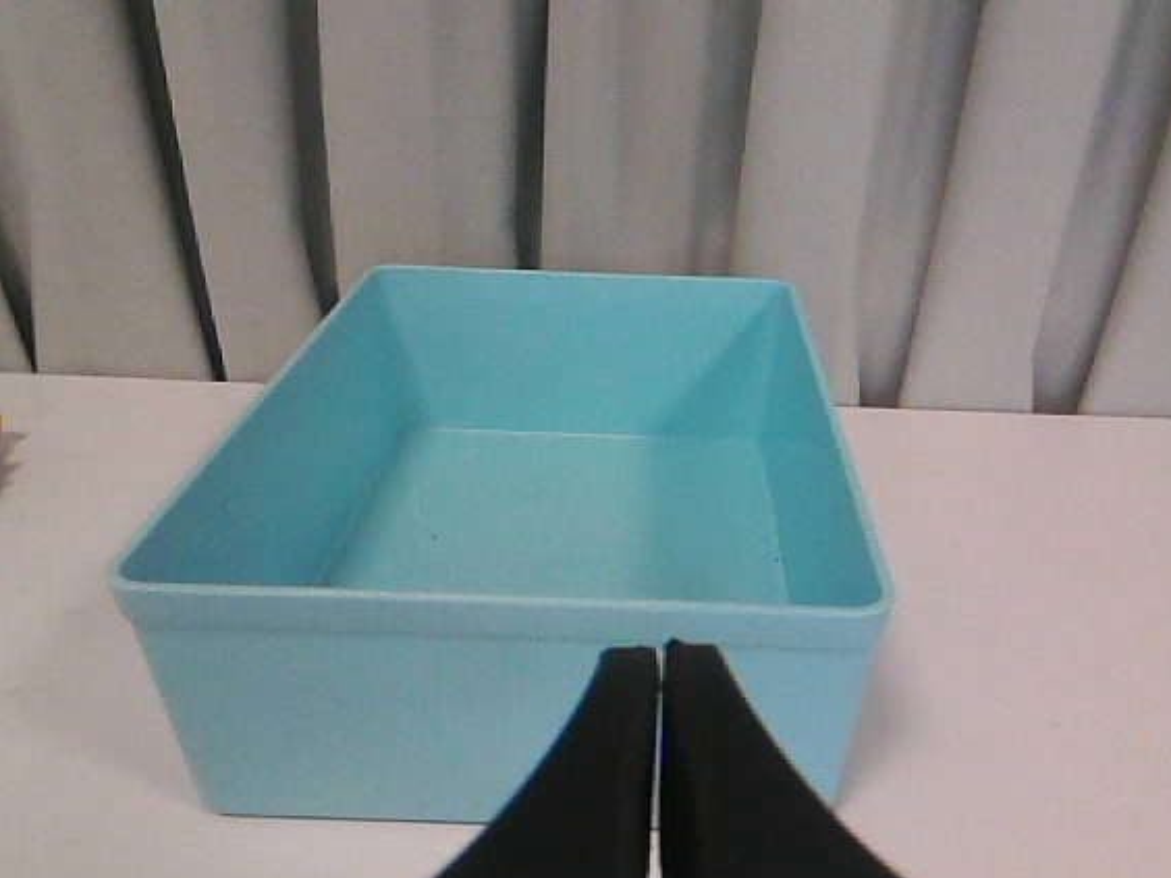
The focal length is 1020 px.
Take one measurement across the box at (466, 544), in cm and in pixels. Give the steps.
Physical size ≈ 23.5 cm
Opposite edges: (139, 534), (882, 558)
Size in the image = √((882 - 139)² + (558 - 534)²) = 743 px
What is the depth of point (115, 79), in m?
0.571
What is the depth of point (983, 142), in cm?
57.8
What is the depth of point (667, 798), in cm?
9.4
